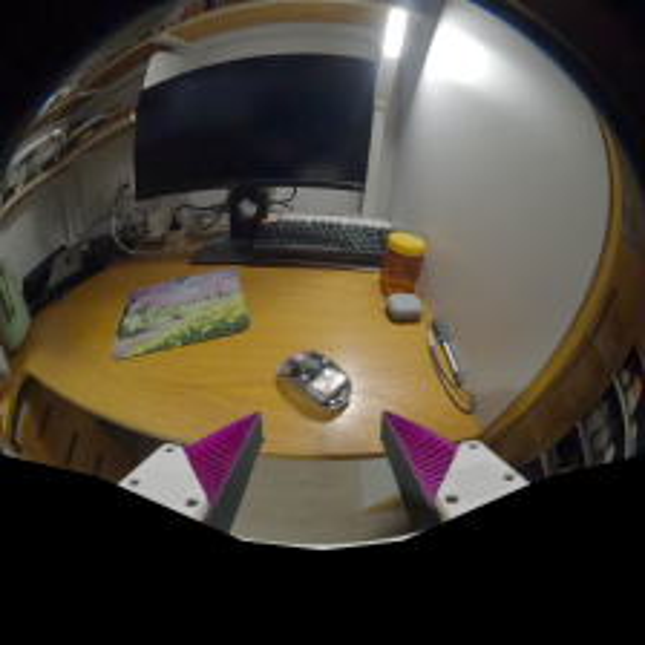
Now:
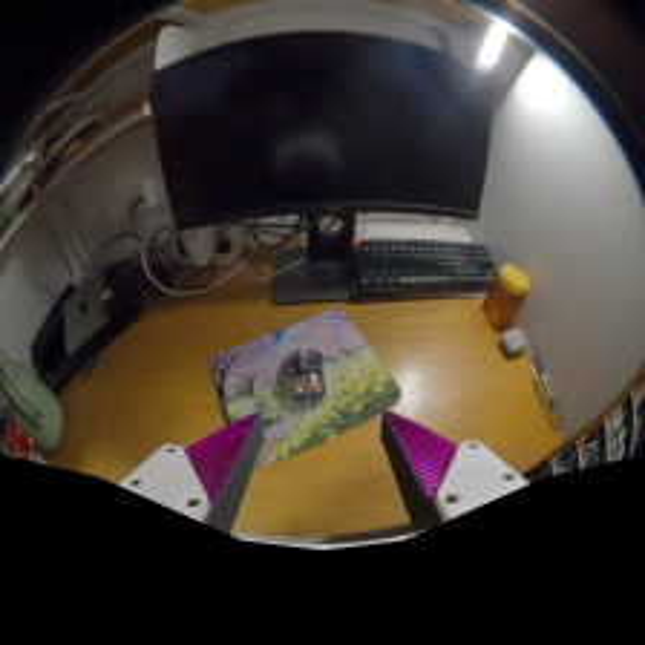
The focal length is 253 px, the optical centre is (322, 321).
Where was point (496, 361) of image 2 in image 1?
[379, 322]
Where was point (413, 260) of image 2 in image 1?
[309, 234]
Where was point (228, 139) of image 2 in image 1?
[173, 137]
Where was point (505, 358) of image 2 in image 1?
[391, 321]
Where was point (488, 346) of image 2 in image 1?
[372, 309]
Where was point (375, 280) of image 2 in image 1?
[266, 246]
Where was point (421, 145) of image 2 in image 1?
[301, 129]
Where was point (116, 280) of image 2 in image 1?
[97, 245]
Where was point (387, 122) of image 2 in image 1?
[273, 116]
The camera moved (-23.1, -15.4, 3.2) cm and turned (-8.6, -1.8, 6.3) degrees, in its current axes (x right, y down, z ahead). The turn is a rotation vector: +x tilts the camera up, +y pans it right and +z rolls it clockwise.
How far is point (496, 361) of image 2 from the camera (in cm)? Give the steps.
Match in image 1: (379, 322)
Lens distortion: too large to triangulate
Depth ≈ 39.8 cm
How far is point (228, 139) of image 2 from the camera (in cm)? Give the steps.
Match in image 1: (173, 137)
Lens distortion: too large to triangulate
Depth ≈ 27.8 cm
